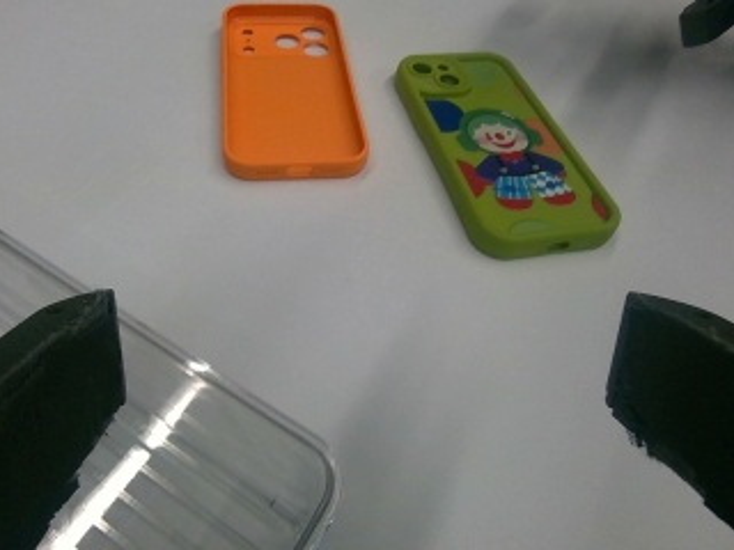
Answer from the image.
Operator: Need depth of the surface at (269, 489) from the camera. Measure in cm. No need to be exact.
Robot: It's 17cm away.
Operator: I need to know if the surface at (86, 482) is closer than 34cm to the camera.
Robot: yes
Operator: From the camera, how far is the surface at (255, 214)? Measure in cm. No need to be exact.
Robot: 23cm or so.
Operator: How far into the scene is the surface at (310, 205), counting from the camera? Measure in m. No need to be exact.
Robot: Approximately 0.24m.
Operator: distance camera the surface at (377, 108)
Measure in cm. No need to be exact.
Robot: Somewhere near 30cm.
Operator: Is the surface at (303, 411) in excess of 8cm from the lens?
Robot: yes
